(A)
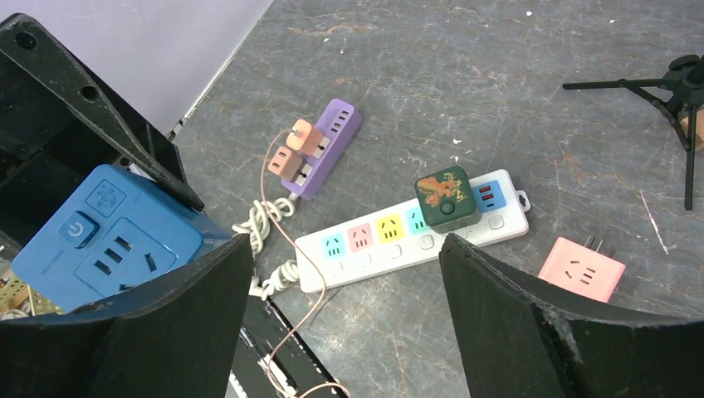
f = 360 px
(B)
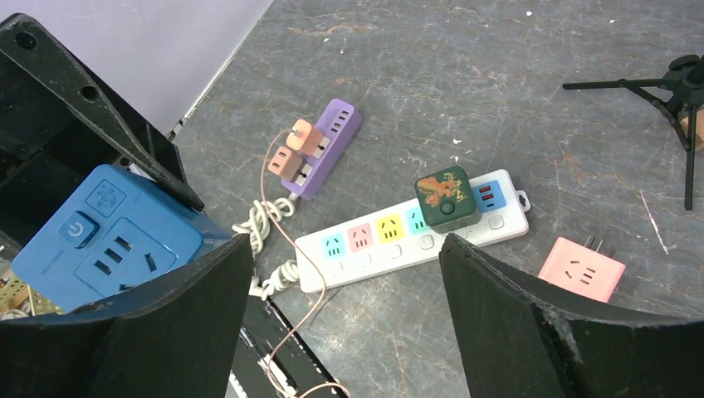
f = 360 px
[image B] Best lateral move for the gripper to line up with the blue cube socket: left.
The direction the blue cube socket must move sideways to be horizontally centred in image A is right.
